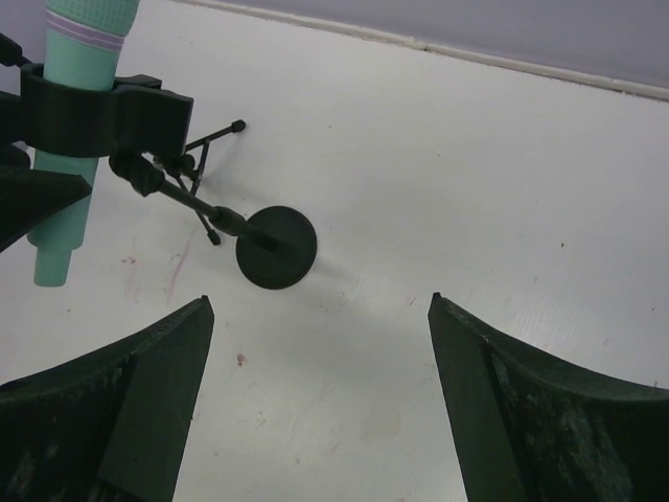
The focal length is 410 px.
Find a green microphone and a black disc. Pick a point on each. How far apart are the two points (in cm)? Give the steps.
Green microphone: at (87, 30), depth ≈ 21.1 cm
Black disc: at (270, 271), depth ≈ 52.8 cm
Gap across the image ≈ 14.6 cm
Depth gap = 52.8 - 21.1 = 31.7 cm
Straight-line distance = √(gap across the image² + depth gap²) = √(14.6² + 31.7²) = 34.9 cm
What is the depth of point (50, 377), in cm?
8.2
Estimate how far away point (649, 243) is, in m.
0.43
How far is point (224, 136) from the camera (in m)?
0.60
